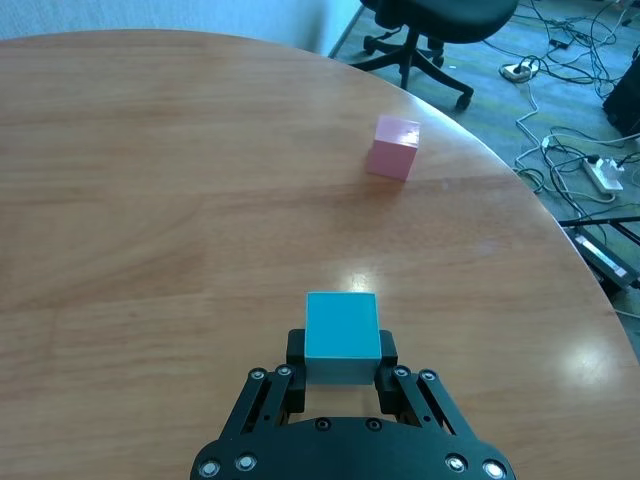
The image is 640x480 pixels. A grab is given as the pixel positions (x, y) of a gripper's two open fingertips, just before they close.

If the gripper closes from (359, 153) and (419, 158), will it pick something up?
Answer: Yes

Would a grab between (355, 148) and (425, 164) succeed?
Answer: Yes

